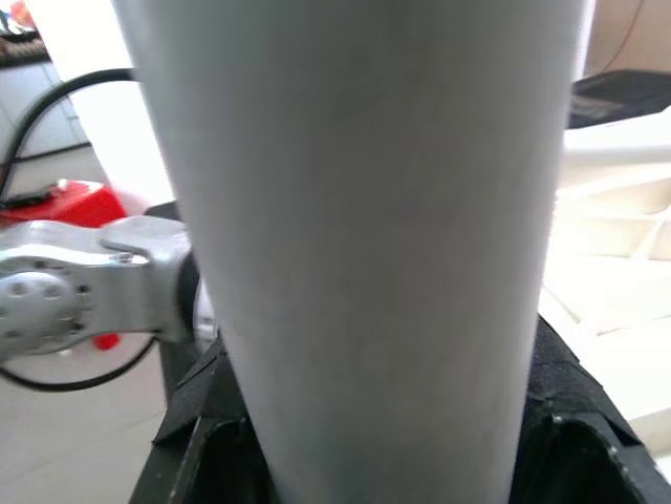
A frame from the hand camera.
Prompt: which is deeper the leg at column 367, row 232 or point column 549, row 342
Response: point column 549, row 342

Prompt: How far is it from the leg at column 367, row 232 over to point column 237, row 119 in centimeters?
Response: 1.7

Prompt: Estimate how far from the lens point column 161, row 251 is. [centimeters]
Response: 21.2

Prompt: distance camera point column 237, row 119
[centimeters]
Response: 4.1

